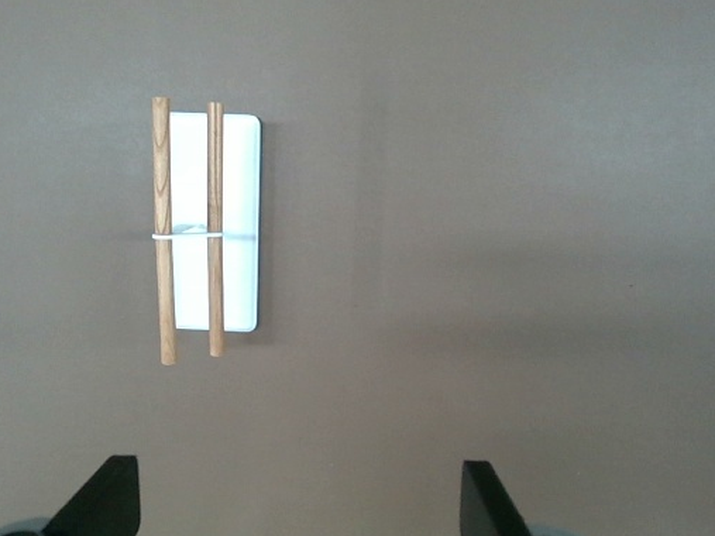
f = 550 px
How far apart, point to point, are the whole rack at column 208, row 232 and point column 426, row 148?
About 25.3 cm.
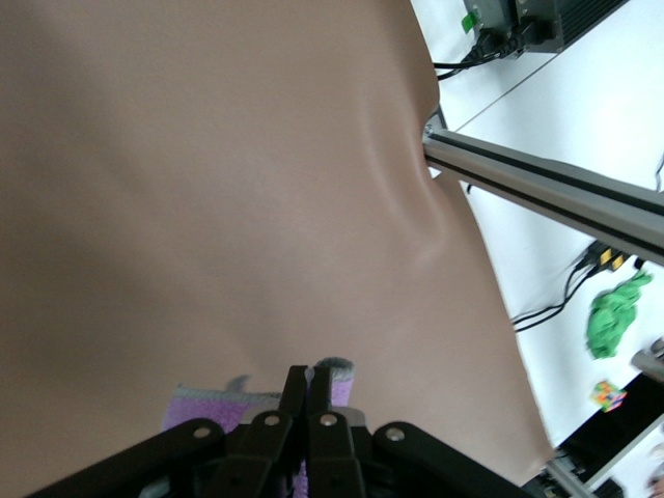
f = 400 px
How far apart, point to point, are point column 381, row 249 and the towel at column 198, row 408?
About 43.6 cm.
